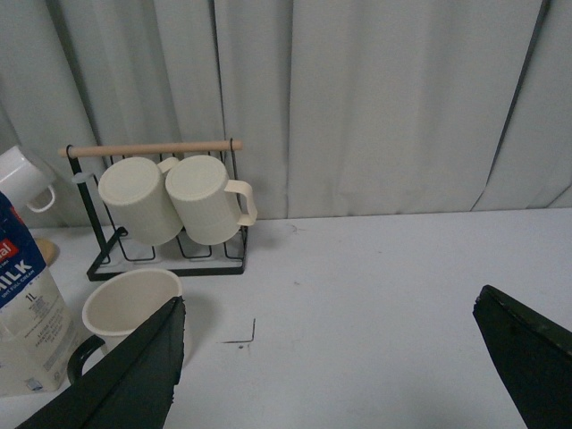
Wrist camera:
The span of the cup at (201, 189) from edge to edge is 84 mm.
